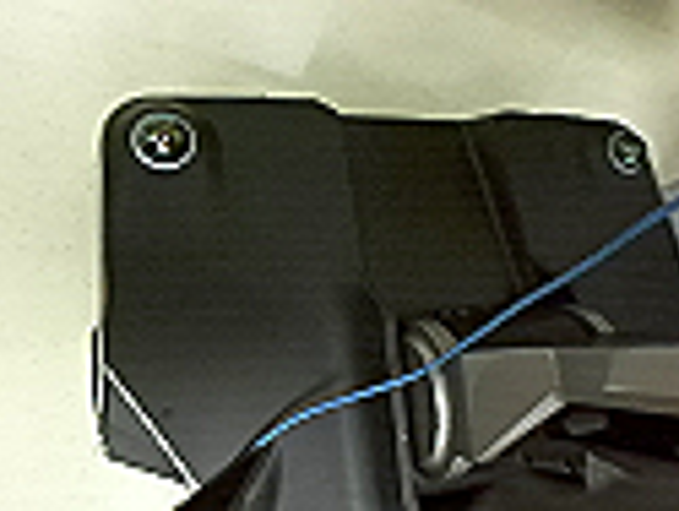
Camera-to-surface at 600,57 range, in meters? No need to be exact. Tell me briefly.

1.04 metres, roughly.

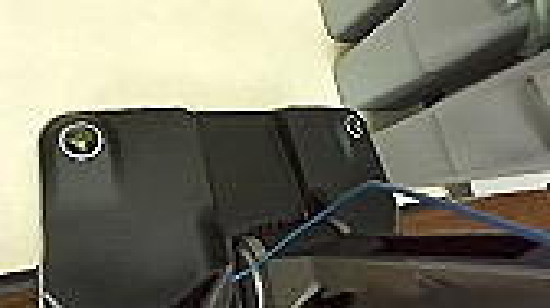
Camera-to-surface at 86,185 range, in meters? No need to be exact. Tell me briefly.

0.42 metres, roughly.

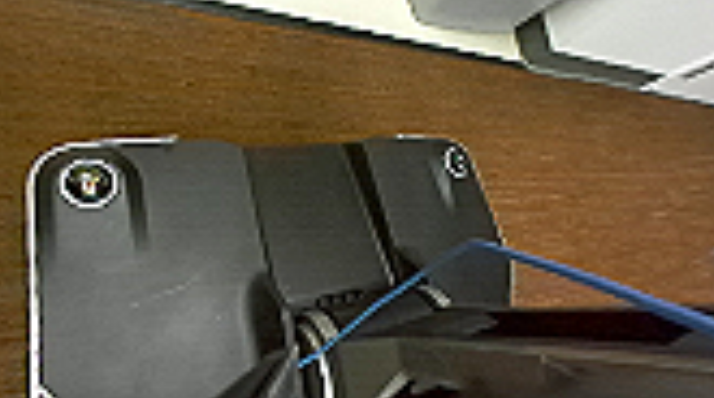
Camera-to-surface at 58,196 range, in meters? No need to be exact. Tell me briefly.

0.40 metres, roughly.

